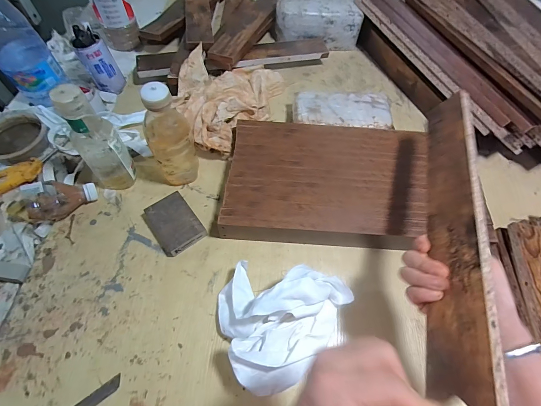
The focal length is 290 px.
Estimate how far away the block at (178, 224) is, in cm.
51.3
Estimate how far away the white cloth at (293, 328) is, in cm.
40.1
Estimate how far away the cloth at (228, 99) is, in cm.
63.0
